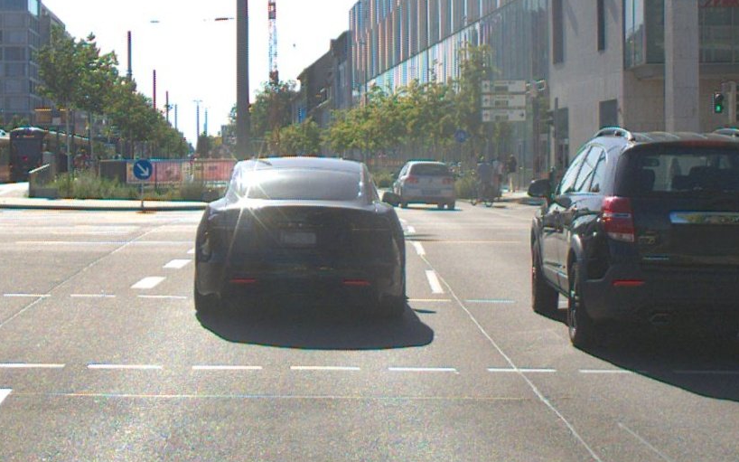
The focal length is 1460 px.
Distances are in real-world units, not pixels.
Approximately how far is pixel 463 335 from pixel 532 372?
206 centimetres

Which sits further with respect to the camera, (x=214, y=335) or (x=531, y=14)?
(x=531, y=14)

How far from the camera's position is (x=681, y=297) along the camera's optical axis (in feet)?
36.0

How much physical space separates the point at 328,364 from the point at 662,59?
42.5 meters

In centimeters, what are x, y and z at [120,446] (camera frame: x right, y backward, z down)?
(-133, -775, 109)

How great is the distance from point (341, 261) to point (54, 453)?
212 inches

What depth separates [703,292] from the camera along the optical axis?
10.9m

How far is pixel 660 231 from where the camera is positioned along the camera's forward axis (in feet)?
35.9

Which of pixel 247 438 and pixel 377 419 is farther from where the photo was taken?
pixel 377 419

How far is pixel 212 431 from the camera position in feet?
26.8

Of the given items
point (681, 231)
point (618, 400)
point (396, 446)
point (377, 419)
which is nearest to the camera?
point (396, 446)

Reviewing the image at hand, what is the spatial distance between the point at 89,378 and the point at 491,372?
2.82 metres

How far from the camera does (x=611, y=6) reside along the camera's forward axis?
2171 inches

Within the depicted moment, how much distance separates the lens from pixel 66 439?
789 cm

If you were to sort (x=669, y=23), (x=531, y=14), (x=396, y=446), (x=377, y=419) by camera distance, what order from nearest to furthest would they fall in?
(x=396, y=446), (x=377, y=419), (x=669, y=23), (x=531, y=14)

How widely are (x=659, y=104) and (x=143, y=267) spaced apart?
124ft

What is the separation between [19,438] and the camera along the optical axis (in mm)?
7925

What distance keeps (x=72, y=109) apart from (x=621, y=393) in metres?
46.1

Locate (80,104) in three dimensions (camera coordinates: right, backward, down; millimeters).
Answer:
(-12559, -62748, -5226)

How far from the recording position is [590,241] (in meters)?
11.8

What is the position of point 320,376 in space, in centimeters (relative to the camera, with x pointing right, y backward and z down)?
(-34, -1004, 94)

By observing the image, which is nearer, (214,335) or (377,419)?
(377,419)

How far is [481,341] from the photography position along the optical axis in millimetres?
12165
